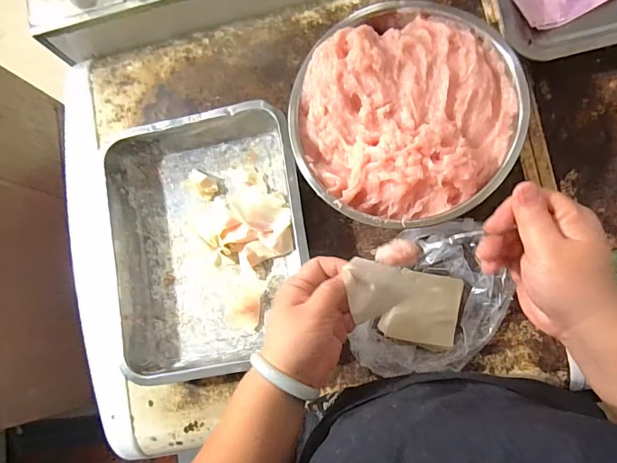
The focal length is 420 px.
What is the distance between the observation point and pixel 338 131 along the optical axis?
1.443 feet

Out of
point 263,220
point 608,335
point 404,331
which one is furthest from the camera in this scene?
point 263,220

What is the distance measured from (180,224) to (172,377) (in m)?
0.19

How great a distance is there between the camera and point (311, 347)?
0.36 metres

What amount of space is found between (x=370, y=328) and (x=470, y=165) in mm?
207

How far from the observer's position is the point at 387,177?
409 millimetres

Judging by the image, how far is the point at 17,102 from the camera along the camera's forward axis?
58.11 inches

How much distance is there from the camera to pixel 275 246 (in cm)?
50.1

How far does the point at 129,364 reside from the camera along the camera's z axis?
1.648 ft

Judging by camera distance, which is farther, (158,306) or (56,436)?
(56,436)

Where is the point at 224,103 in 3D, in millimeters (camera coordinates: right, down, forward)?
(-105, -164, 575)

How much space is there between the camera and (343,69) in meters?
0.43

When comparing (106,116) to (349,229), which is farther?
(106,116)

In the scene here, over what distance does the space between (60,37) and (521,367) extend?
0.74m

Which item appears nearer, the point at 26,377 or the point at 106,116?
the point at 106,116

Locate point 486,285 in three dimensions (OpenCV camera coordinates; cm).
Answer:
(19.6, 6.0, 43.4)

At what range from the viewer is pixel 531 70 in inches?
18.94

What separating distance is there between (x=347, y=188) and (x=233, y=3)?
1.111ft

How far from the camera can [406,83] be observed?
1.380 feet

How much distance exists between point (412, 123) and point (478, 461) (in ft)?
1.04

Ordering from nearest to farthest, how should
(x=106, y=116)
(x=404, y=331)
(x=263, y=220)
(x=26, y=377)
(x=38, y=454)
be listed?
(x=404, y=331) < (x=263, y=220) < (x=106, y=116) < (x=26, y=377) < (x=38, y=454)

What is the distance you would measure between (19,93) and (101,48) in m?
1.06

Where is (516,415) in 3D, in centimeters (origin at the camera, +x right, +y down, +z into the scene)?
(12.6, 11.2, 23.1)
